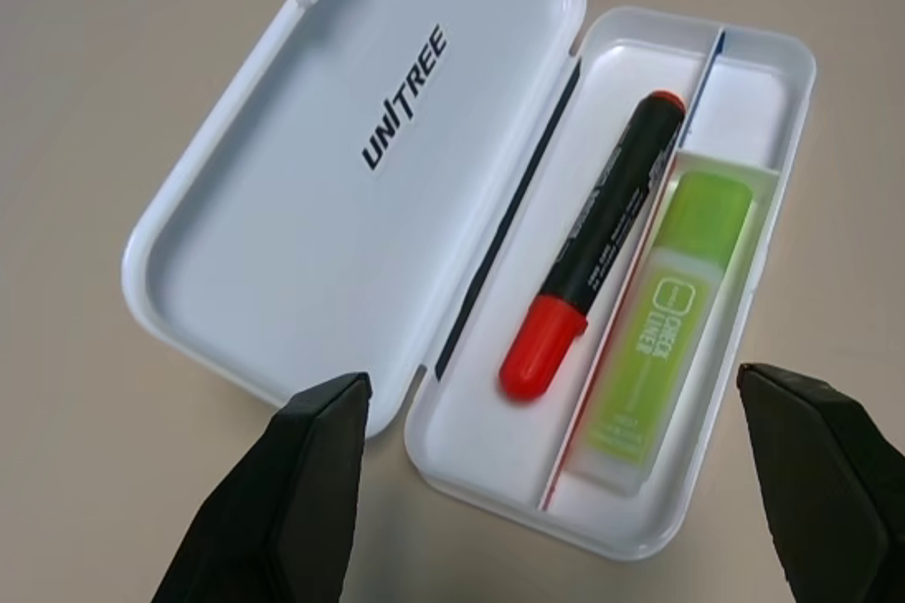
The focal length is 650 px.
The green highlighter @ x=648, y=357 is at a depth of 19.9 centimeters.
The real width of the green highlighter @ x=648, y=357 is roughly 2.5 centimeters.
Width-wise, the marker @ x=557, y=319 comes in at 1.6 centimeters.
The range from the camera to the marker @ x=557, y=319 is 20.4 centimeters.
In the real scene, the green highlighter @ x=648, y=357 and the marker @ x=557, y=319 are separated by 3.0 centimeters, point to point.
